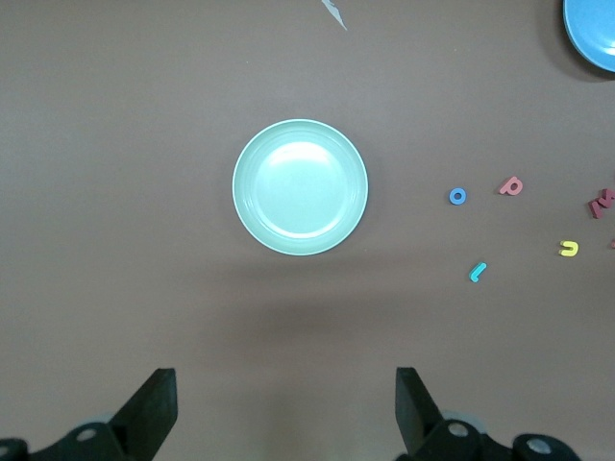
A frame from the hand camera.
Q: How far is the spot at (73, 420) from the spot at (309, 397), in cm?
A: 41.0 cm.
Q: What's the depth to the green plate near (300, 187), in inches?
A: 22.1 in.
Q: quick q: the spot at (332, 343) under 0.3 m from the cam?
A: No.
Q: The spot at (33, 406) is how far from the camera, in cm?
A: 63.2 cm.
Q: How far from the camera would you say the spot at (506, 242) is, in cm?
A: 57.8 cm.
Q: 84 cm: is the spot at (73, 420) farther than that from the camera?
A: No.
